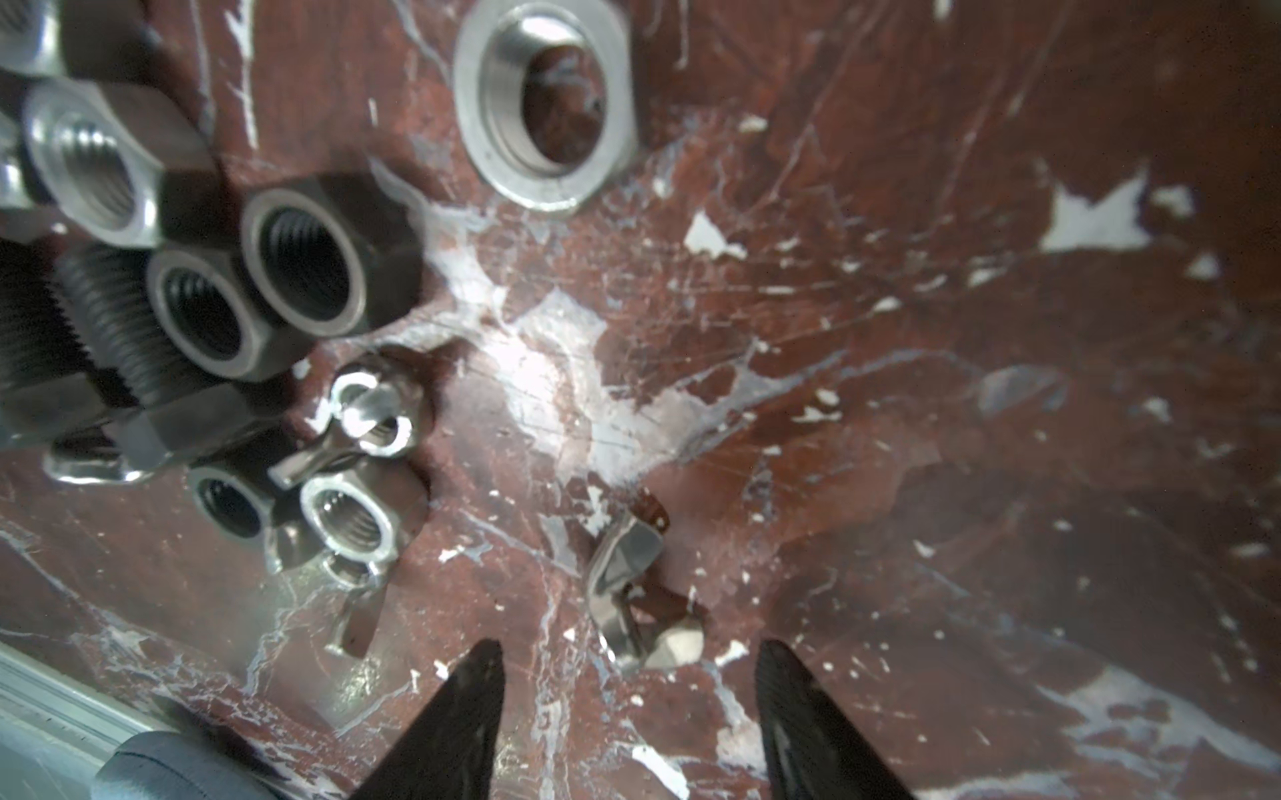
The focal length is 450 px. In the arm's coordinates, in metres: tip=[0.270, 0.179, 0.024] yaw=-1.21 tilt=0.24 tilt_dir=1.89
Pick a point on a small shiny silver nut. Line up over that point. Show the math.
Small shiny silver nut: pixel (509, 31)
Spot straight below the gripper: (625, 638)
Offset right in the image: about -0.013 m
Offset up in the image: about 0.101 m
Image right, in the arm's axes = (cos(yaw), sin(yaw)) = (cos(-1.21), sin(-1.21)) = (0.353, -0.936)
Image up, in the arm's axes = (-sin(yaw), cos(yaw)) = (0.936, 0.353)
Move = offset right * image right + offset up * image up = -0.013 * (0.353, -0.936) + 0.101 * (0.936, 0.353) = (0.090, 0.048) m
New position = tip + move = (0.270, 0.179) + (0.090, 0.048) = (0.360, 0.227) m
Distance to move = sqrt(0.090^2 + 0.048^2) = 0.102 m
Lined up before moving (within 0.02 m)? 0.102 >= 0.02, so no
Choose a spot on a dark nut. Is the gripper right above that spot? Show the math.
Dark nut: pixel (362, 276)
Spot straight below the gripper: (625, 638)
Offset right in the image: about -0.041 m
Offset up in the image: about 0.072 m
Image right, in the arm's axes = (cos(yaw), sin(yaw)) = (cos(-1.21), sin(-1.21)) = (0.353, -0.936)
Image up, in the arm's axes = (-sin(yaw), cos(yaw)) = (0.936, 0.353)
Move = offset right * image right + offset up * image up = -0.041 * (0.353, -0.936) + 0.072 * (0.936, 0.353) = (0.053, 0.064) m
New position = tip + move = (0.270, 0.179) + (0.053, 0.064) = (0.323, 0.243) m
Distance to move = sqrt(0.053^2 + 0.064^2) = 0.083 m
Lined up (within 0.02 m)? 0.083 >= 0.02, so no
